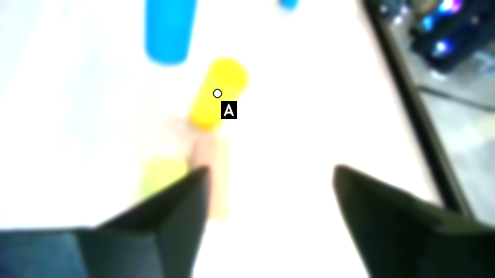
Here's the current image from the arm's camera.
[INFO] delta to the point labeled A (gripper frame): left: 31 millimeters, up: 24 millimeters, forward: 84 millimeters
